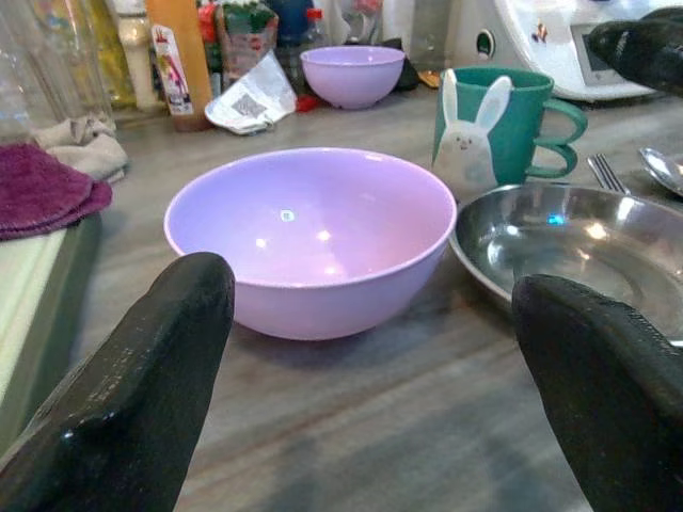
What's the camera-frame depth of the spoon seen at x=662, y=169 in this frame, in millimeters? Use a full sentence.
In this image, the depth of the spoon seen at x=662, y=169 is roughly 355 mm.
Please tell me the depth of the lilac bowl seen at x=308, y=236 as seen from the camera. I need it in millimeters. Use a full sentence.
The distance from the camera to the lilac bowl seen at x=308, y=236 is 270 mm.
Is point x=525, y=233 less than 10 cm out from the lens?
no
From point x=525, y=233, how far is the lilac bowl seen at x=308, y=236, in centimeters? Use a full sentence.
The distance from point x=525, y=233 to the lilac bowl seen at x=308, y=236 is 14.1 cm.
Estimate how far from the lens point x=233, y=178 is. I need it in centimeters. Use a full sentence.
From the lens, point x=233, y=178 is about 25.5 cm away.
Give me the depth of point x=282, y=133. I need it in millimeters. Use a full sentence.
Along the camera's viewing axis, point x=282, y=133 is 499 mm out.
